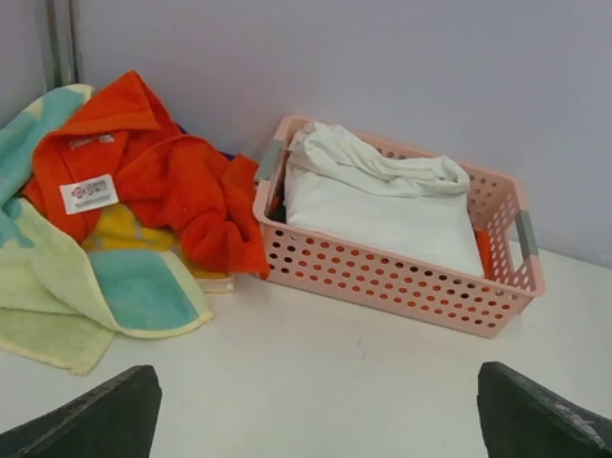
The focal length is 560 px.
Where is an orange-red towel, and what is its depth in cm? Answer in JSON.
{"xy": [184, 188], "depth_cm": 55.3}
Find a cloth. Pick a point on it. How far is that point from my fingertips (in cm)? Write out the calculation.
Where the fingertips would meet: pixel (317, 376), depth: about 14.9 cm
Cloth: pixel (370, 198), depth: about 60.4 cm
Ahead = object depth - fingertip depth = 60.4 - 14.9 = 45.5 cm
Right of the fingertips: about 5.2 cm
Down from the fingertips: about -13.6 cm
Total distance = sqrt(ahead^2 + right^2 + down^2) = sqrt(45.5^2 + 5.2^2 + (-13.6)^2) = 47.8 cm
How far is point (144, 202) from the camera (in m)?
0.55
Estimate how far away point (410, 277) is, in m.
0.55
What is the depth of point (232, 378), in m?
0.48
